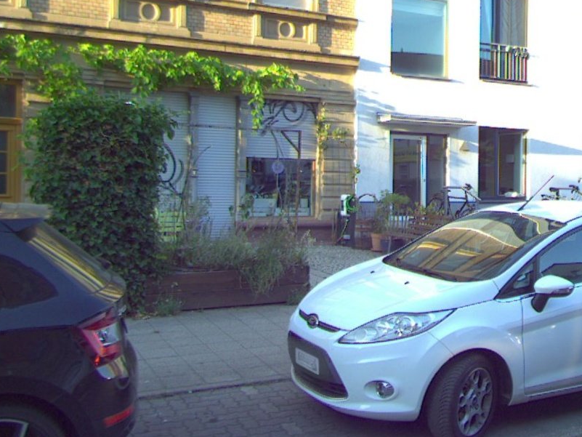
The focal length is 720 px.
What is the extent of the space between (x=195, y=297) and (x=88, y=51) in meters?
7.70

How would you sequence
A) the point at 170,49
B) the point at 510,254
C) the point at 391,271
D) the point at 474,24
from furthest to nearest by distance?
the point at 474,24, the point at 170,49, the point at 391,271, the point at 510,254

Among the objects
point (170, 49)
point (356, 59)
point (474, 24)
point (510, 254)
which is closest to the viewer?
point (510, 254)

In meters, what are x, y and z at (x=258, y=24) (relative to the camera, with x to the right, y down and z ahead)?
(-0.68, -4.06, 15.73)

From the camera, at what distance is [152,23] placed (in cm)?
1495

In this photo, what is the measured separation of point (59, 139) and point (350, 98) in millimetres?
9682

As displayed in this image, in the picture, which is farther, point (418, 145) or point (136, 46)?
point (418, 145)

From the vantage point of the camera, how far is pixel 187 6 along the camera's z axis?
15258 millimetres

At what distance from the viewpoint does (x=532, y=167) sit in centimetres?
1858

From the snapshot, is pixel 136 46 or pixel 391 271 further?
pixel 136 46

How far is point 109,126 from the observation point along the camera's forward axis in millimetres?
8035

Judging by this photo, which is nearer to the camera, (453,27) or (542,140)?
(453,27)

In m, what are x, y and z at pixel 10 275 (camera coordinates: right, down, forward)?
(-1.28, 0.25, 3.63)

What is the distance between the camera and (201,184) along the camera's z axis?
1583cm

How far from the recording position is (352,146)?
1666 cm

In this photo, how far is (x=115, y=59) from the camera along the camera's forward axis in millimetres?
14697

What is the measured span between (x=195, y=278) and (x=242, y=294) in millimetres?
603

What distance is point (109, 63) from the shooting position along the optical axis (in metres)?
14.7

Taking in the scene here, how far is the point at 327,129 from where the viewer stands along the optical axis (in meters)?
16.4

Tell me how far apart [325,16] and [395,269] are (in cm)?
1220

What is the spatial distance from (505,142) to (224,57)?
9960 millimetres

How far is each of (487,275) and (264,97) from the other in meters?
12.1

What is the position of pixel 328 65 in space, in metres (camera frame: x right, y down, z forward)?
(0.90, -3.41, 16.46)
